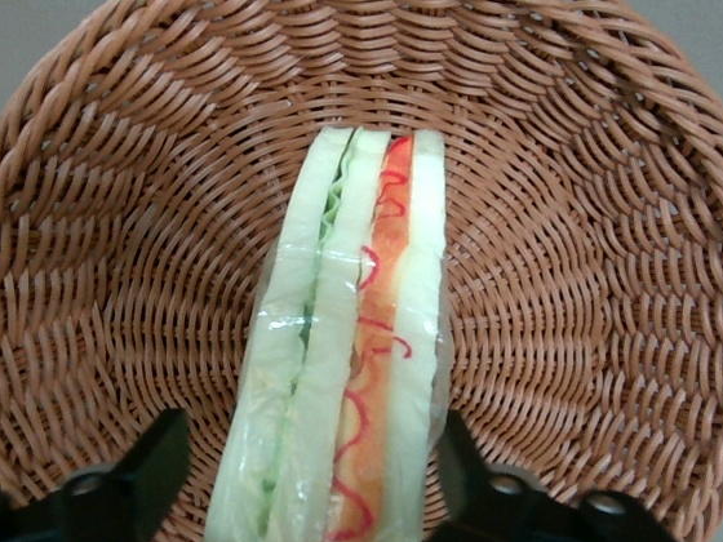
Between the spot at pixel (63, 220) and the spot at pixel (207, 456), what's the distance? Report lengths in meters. Somewhere around 0.118 m.
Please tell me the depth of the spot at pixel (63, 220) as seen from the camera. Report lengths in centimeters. 18.2 cm.
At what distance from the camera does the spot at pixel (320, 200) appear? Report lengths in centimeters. Its depth is about 16.1 cm.
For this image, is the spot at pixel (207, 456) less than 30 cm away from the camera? yes
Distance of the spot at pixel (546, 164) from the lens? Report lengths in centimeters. Depth: 20.6 cm.
